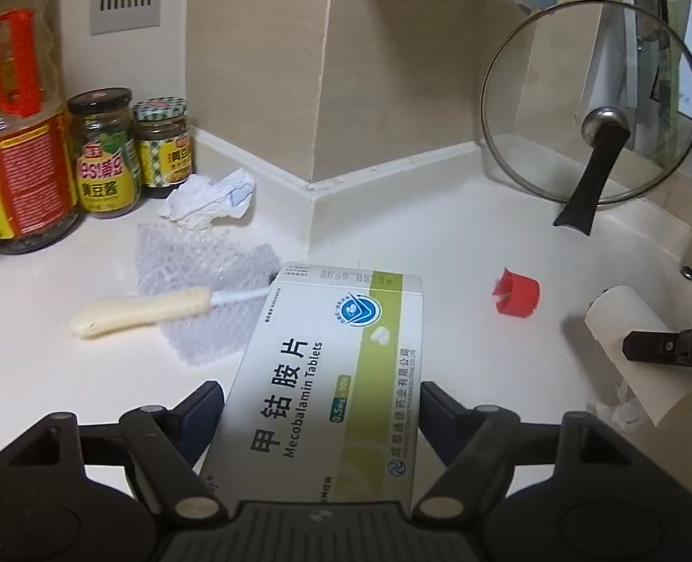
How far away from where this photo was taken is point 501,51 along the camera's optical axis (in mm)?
402

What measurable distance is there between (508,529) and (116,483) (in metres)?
0.196

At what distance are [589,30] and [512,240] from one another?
1.284 ft

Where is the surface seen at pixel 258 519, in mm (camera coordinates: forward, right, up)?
(57, -13, -37)

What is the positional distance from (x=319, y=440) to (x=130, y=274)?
9.88 inches

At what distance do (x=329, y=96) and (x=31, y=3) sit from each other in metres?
0.271

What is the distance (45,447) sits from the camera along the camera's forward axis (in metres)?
0.072

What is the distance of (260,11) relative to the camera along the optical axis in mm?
298

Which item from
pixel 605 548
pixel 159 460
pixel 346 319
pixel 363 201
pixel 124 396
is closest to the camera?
pixel 605 548

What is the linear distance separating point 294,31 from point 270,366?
26.5 cm

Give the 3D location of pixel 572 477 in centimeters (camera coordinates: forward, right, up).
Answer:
(6.3, 4.3, -3.6)

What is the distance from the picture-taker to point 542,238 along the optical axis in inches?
18.14

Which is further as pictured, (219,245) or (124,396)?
(219,245)

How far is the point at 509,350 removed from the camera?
0.299 m

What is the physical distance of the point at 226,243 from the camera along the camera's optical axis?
13.91 inches

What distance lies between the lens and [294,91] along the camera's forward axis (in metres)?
0.312

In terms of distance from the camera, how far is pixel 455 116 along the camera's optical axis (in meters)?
0.466

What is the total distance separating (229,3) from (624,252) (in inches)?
22.03

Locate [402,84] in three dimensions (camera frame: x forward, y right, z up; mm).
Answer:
(360, 54, 184)

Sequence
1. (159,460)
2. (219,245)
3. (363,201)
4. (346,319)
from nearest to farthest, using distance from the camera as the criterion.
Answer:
(159,460), (346,319), (219,245), (363,201)

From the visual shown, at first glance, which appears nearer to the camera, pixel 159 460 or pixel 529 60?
pixel 159 460

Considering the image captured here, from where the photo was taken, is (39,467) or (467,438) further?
(467,438)

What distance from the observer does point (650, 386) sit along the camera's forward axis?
7.43 inches
